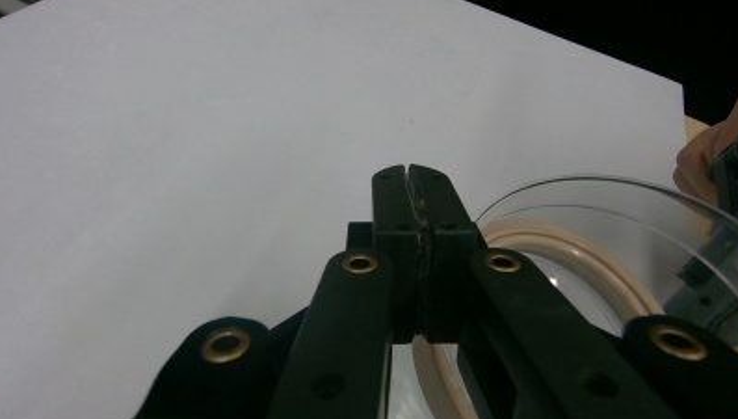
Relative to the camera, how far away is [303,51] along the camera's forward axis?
0.33 metres

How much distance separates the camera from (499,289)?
0.07 meters

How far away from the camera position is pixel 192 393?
52 millimetres

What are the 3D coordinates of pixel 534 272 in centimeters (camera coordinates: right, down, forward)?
(3.0, 1.1, 7.2)

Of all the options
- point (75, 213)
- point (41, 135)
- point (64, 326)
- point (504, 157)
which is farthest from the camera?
point (504, 157)

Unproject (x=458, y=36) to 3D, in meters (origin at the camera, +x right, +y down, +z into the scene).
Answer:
(0.086, -0.167, 0.385)

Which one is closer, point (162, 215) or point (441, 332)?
point (441, 332)

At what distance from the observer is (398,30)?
0.37m

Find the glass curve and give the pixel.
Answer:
(614, 226)

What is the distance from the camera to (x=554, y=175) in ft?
0.96

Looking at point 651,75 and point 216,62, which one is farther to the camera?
point 651,75

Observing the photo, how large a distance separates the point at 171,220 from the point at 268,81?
13.2 cm

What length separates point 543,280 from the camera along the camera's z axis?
0.07 m

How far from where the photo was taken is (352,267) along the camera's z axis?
0.08m

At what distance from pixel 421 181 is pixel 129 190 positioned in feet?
0.61

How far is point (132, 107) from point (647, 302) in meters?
0.29

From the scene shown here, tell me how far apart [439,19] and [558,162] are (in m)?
0.20

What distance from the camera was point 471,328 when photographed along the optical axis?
7.9 cm
